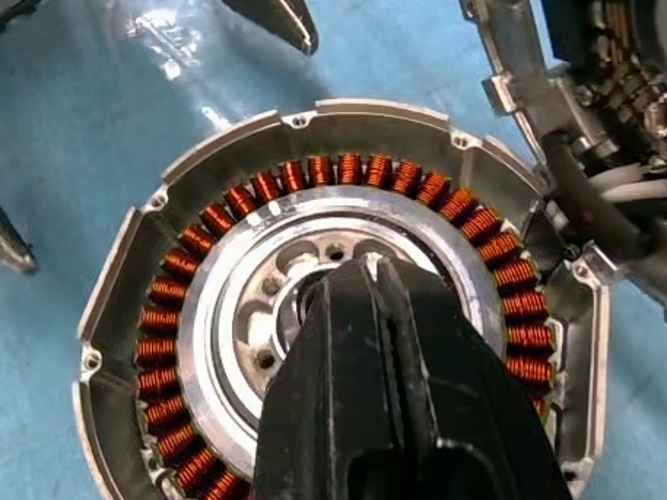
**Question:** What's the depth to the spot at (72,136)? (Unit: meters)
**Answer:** 0.166 m.

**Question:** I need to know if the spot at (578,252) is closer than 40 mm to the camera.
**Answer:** No.

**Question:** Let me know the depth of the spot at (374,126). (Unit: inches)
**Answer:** 4.7 in.

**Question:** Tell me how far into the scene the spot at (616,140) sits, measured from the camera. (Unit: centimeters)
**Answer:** 8.6 cm.

